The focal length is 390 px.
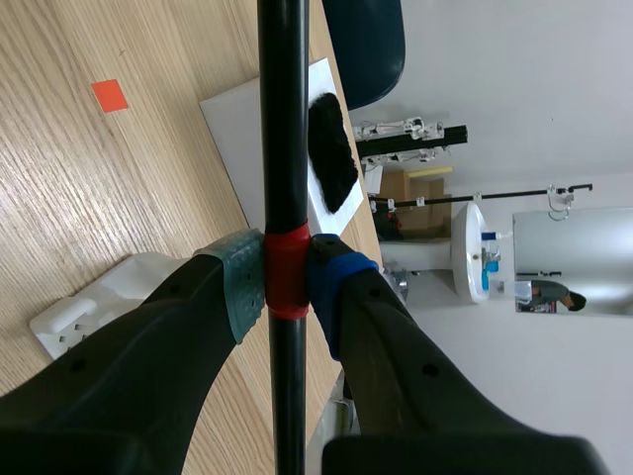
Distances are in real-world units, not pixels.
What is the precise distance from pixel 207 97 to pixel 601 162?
2428 mm

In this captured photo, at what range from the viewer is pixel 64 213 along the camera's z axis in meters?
0.229

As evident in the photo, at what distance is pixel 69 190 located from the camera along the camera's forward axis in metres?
0.232

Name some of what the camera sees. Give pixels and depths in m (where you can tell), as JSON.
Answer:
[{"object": "red band", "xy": [288, 259]}, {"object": "white stand", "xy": [90, 302], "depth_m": 0.218}, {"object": "rod", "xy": [284, 130], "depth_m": 0.099}, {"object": "black cloth", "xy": [331, 148], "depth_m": 0.356}, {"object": "white box", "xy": [238, 123], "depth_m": 0.321}]

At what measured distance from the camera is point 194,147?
324mm

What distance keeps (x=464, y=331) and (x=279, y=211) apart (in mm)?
2577

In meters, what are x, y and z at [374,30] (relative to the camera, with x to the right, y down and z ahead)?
(0.085, -0.336, 0.630)

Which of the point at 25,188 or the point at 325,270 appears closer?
the point at 325,270

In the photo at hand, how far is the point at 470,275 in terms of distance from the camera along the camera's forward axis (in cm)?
214.6

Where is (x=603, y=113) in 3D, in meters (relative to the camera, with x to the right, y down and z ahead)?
(1.275, -0.553, 1.730)

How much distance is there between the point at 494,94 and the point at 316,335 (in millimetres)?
1629

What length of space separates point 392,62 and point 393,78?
0.083 feet

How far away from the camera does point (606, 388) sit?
6.861 ft

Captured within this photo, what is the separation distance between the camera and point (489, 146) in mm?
2111

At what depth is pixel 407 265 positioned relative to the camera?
2447 mm

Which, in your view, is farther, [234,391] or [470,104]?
[470,104]

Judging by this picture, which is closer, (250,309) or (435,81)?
(250,309)

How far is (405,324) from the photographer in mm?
78
